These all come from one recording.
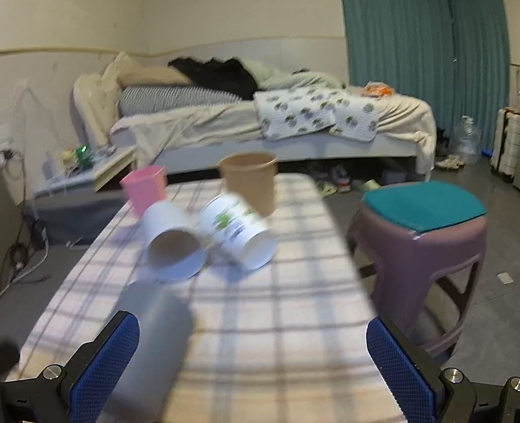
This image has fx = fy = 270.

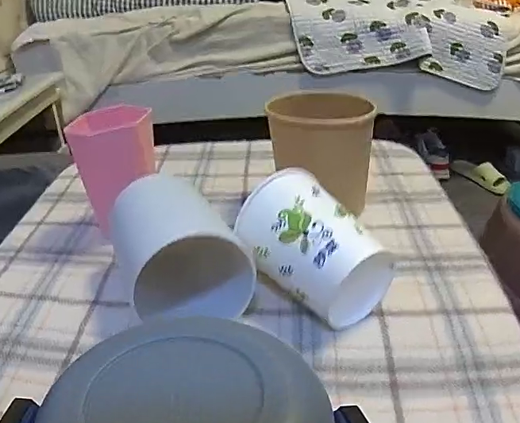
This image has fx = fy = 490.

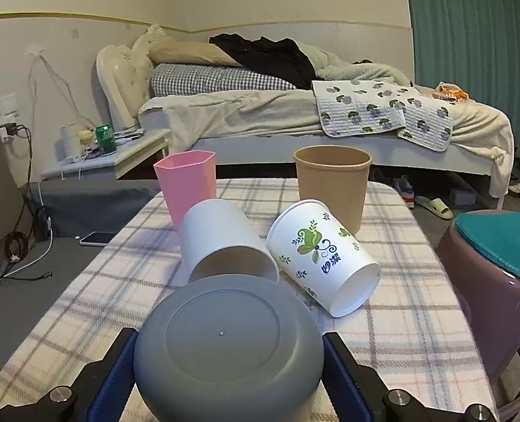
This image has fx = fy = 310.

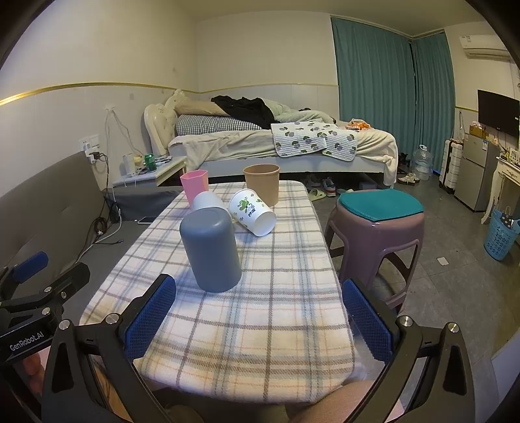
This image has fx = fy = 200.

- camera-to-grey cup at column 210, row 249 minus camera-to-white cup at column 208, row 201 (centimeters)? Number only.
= -13.7
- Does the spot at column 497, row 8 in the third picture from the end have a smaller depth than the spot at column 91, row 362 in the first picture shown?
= no
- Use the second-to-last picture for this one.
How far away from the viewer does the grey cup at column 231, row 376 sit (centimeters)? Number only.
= 8.1
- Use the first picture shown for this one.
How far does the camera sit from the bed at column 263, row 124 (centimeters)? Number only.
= 139.8
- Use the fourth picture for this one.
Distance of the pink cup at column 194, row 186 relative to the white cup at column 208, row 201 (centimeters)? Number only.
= 10.6
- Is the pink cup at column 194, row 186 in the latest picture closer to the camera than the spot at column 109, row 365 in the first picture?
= no
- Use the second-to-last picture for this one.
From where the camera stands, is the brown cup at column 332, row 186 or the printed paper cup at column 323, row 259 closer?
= printed paper cup
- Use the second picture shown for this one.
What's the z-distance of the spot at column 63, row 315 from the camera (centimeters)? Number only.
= 29.5
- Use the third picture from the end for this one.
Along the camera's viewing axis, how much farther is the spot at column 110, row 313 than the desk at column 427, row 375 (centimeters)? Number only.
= 5.5
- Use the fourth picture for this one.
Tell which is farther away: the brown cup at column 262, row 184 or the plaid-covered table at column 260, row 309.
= brown cup
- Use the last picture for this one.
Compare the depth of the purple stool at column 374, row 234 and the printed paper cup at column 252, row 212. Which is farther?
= purple stool
